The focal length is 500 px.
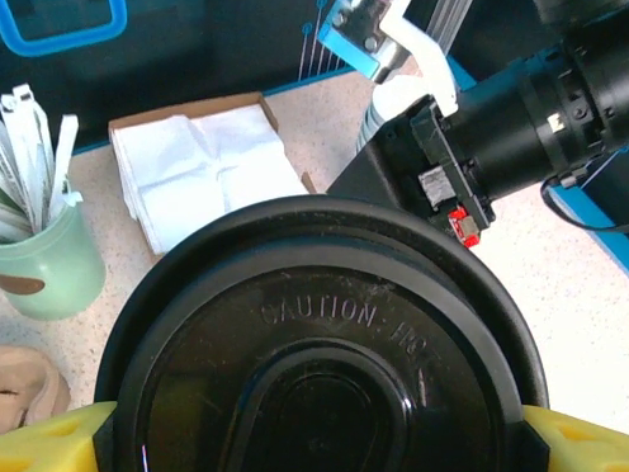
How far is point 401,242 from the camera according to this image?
0.090m

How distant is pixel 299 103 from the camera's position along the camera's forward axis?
77.5cm

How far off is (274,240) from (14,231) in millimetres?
424

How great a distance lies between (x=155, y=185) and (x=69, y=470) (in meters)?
0.560

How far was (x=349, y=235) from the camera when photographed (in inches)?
3.46

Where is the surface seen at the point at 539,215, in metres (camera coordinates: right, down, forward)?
(0.333, -0.031, 0.732)

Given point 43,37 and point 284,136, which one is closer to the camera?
point 43,37

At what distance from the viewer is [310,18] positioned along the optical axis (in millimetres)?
725

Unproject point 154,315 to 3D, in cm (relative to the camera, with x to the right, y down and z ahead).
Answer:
(-3.0, 1.5, 9.1)

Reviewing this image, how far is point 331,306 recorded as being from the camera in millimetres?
83

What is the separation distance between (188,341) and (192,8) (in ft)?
2.027

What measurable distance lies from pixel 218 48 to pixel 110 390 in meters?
0.659

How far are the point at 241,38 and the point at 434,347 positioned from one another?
0.680m

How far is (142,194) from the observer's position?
23.05 inches

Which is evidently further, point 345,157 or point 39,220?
point 345,157

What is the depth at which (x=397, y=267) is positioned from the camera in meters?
0.080

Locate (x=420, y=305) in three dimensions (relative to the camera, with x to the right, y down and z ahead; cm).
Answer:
(1.8, 1.1, 8.2)

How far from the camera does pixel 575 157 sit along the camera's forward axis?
221mm

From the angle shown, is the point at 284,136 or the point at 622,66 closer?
the point at 622,66

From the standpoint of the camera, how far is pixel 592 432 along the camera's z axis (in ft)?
0.252

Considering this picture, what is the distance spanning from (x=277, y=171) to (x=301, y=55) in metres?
0.239

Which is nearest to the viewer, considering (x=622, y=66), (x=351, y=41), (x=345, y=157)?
(x=622, y=66)

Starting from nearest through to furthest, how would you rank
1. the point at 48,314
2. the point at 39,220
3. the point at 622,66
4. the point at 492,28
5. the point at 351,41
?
the point at 622,66 → the point at 351,41 → the point at 39,220 → the point at 48,314 → the point at 492,28
